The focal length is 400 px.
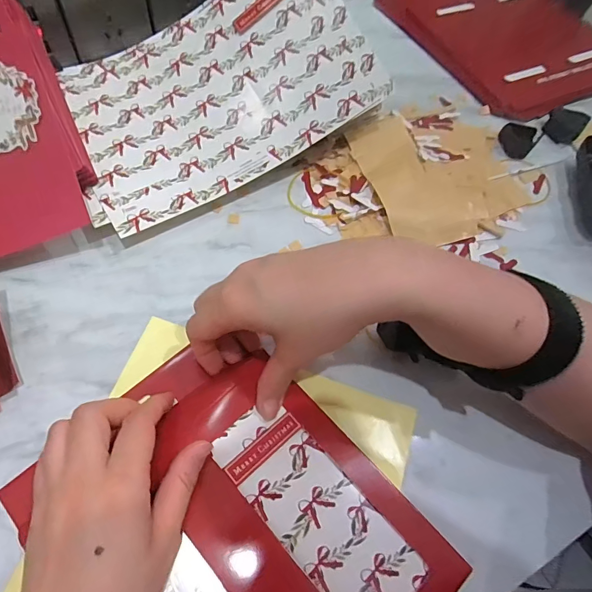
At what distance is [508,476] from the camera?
0.288 meters

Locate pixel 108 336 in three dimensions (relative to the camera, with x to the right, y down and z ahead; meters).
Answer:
(-0.148, 0.033, 0.299)

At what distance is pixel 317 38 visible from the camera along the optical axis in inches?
15.03

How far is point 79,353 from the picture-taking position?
11.44 inches

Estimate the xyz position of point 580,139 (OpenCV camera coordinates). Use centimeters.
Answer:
(28.2, -15.5, 44.1)

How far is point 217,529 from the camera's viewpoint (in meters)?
0.229

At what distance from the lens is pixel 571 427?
271 millimetres

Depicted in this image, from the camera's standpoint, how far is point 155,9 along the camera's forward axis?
1.408ft

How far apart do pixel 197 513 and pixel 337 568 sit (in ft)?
0.297

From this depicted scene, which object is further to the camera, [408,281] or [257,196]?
[257,196]

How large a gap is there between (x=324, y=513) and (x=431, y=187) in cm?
30.1

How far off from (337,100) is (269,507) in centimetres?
33.9

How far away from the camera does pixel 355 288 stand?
0.691 ft

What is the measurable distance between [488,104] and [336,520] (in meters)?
0.462

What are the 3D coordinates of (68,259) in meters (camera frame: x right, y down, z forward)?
(-0.195, -0.030, 0.327)

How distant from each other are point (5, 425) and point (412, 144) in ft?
1.408

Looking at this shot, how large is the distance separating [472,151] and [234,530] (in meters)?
0.412

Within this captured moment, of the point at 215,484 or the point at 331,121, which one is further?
the point at 331,121

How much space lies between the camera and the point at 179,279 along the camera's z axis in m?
0.333

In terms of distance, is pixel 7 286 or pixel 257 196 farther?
pixel 257 196

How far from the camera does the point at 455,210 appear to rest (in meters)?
0.390

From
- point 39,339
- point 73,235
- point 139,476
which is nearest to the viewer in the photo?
point 139,476

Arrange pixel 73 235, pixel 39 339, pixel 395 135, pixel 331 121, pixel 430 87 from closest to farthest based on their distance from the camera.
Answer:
pixel 39 339 < pixel 73 235 < pixel 331 121 < pixel 395 135 < pixel 430 87
